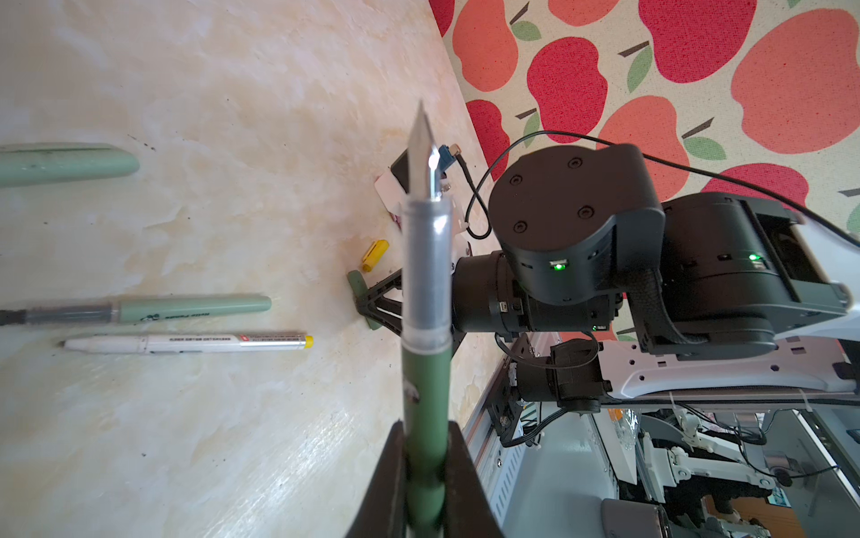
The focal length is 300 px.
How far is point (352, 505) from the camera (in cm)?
23.9
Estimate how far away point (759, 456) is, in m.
0.65
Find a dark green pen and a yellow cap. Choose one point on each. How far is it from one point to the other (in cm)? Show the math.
Dark green pen: pixel (426, 381), depth ~ 6.7 cm
Yellow cap: pixel (376, 254), depth ~ 31.7 cm
Gap in the image plane ~ 5.9 cm
Depth gap = 31.7 - 6.7 = 25.0 cm
Total distance = sqrt(gap in the image plane**2 + depth gap**2) = sqrt(5.9**2 + 25.0**2) = 25.7 cm
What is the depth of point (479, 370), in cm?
43.2
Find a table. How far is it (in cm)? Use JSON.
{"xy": [209, 117], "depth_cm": 23.0}
